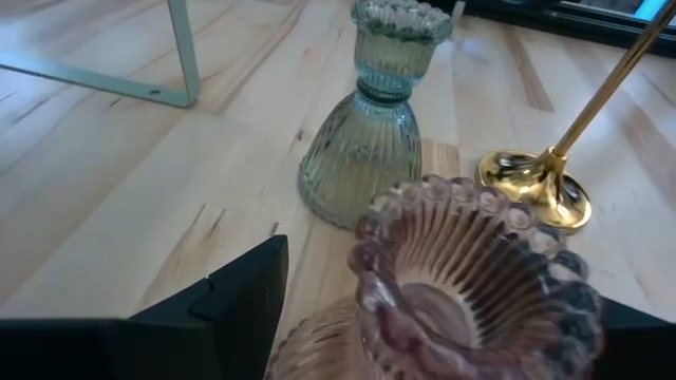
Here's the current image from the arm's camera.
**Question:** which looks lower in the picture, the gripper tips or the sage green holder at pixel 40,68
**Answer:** the gripper tips

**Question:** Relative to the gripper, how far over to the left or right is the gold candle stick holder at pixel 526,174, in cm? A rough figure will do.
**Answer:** right 10 cm

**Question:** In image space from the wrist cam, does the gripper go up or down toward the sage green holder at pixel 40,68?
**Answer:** up

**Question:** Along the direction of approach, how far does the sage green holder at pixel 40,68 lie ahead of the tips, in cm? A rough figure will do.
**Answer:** about 15 cm

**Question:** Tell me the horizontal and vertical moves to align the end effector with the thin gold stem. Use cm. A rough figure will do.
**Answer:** right 12 cm, up 4 cm

